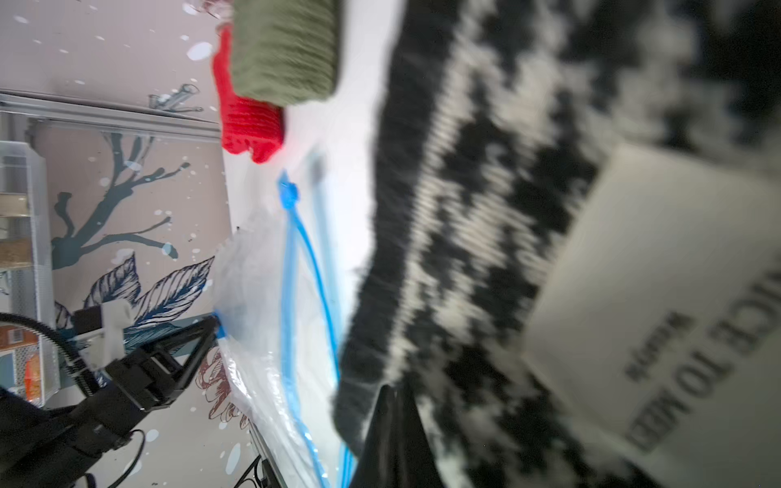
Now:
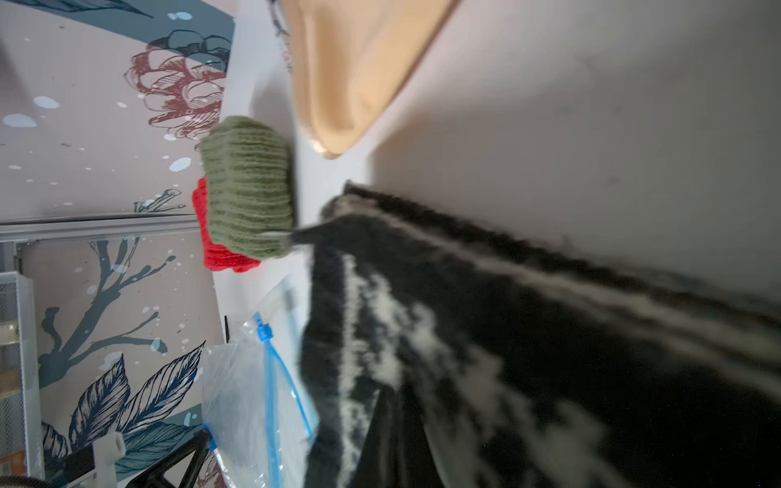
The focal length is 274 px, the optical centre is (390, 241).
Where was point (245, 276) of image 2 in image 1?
[264, 167]
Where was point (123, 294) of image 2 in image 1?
[135, 192]
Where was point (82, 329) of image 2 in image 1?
[95, 220]
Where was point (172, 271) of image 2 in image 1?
[186, 178]
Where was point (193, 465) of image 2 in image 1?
[200, 346]
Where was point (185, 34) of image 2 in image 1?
out of view
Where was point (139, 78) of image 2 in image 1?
out of view
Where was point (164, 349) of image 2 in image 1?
[174, 255]
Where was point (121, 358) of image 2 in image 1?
[132, 255]
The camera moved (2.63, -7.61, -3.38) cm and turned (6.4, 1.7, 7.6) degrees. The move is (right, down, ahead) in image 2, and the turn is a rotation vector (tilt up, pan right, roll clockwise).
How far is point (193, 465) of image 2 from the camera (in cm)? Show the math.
Same point in image 1: (200, 346)
Lens distortion: small, but non-square pixels can throw off triangulation
Estimated depth ≈ 36.7 cm
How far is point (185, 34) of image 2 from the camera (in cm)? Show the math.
Same point in image 1: out of view, so can't triangulate
Estimated depth ≈ 35.1 cm
